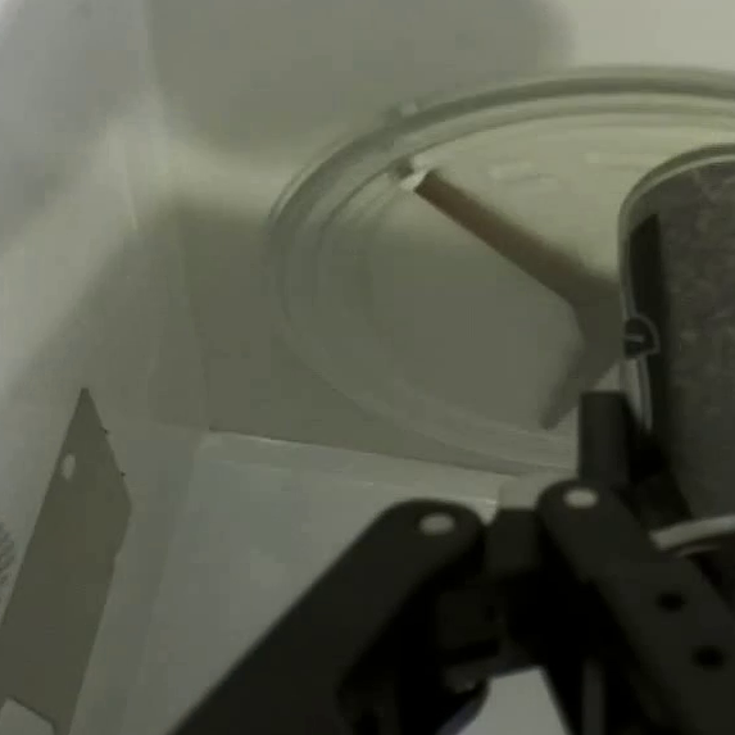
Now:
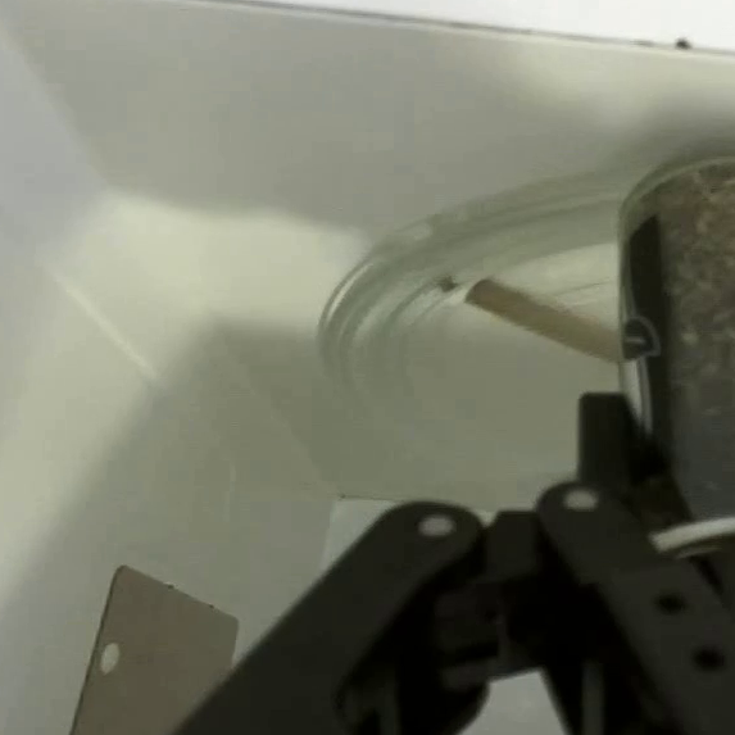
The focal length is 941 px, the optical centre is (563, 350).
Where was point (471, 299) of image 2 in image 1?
[420, 188]
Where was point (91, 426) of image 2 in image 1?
[97, 243]
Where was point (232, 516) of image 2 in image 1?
[148, 400]
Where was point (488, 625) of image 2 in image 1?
on the gripper
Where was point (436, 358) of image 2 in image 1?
[369, 257]
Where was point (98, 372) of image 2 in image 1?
[108, 196]
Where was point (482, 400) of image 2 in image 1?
[394, 312]
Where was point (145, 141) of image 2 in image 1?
out of view
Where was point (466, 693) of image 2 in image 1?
on the gripper
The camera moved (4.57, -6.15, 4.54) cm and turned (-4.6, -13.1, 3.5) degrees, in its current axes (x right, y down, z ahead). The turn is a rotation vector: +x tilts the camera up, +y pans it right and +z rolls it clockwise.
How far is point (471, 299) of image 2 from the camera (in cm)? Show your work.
Match in image 1: (420, 188)
Lens distortion: small
Corrected for the turn = (420, 188) rotated by (4.6, 13.1, -3.5) degrees = (624, 113)
Disparity in y = 113 − 299 = -186 px
Pixels from centre = 113 − 350 = -237 px
Depth = (focal length × move down − pixels from centre × move ahead) ÷ disparity = (941 × (-6.15) − (-237) × 4.54) ÷ (-186) = (-5787.15 − (-1075.98)) ÷ (-186) = -4711.17 ÷ (-186) = 25.3 cm
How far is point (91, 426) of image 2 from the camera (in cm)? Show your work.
Match in image 1: (97, 243)
Lens distortion: small
Corrected for the turn = (97, 243) rotated by (4.6, 13.1, -3.5) degrees = (331, 198)
Disparity in x = 331 − 91 = 240 px
Pixels from centre = 331 − 563 = -232 px
Depth = (focal length × move right − pixels from centre × move ahead) ÷ disparity = (941 × 4.57 − (-232) × 4.54) ÷ 240 = (4300.37 − (-1053.28)) ÷ 240 = 5353.65 ÷ 240 = 22.3 cm
